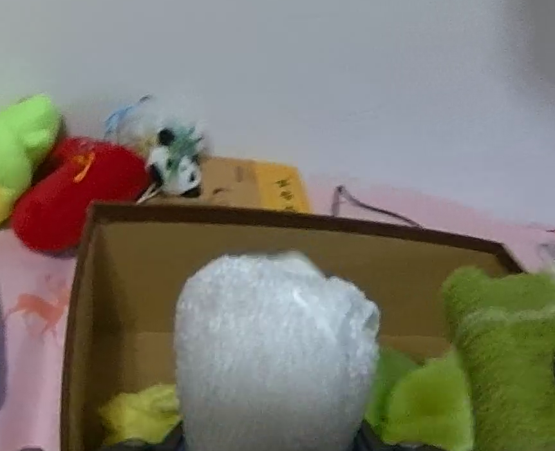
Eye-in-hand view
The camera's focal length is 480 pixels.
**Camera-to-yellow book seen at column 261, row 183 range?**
about 55.5 cm

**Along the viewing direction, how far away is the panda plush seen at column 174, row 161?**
about 47.4 cm

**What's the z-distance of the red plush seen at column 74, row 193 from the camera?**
about 39.9 cm

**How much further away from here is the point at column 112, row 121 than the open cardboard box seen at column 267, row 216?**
about 16.4 cm

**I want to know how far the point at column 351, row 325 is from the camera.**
about 12.2 cm

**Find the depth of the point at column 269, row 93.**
about 54.7 cm

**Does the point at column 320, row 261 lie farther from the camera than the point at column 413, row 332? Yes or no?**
no

